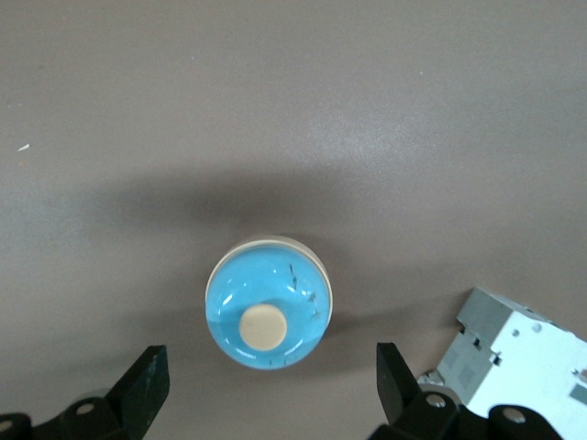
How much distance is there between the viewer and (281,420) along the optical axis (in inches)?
7.75

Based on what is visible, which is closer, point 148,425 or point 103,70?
point 148,425

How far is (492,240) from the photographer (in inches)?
7.21

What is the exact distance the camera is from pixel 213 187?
0.593ft

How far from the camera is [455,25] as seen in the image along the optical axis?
170mm

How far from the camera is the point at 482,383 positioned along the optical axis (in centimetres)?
15.7

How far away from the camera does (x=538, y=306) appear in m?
0.187

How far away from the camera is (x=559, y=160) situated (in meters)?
0.178

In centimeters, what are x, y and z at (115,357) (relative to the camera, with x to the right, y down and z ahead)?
(-9.9, 7.5, 19.2)

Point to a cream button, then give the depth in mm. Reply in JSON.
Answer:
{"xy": [268, 311], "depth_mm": 147}

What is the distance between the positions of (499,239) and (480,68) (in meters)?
0.087

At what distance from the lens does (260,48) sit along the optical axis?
172 mm

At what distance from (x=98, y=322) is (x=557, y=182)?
251 mm

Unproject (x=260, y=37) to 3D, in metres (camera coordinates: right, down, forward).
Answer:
(-0.017, -0.090, 0.171)

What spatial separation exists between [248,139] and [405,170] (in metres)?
0.081

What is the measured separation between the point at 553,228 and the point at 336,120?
12.6 centimetres

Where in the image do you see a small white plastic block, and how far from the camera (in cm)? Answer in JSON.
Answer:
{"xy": [523, 358], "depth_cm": 15.5}

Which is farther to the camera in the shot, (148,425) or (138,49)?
(138,49)

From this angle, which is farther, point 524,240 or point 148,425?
point 524,240
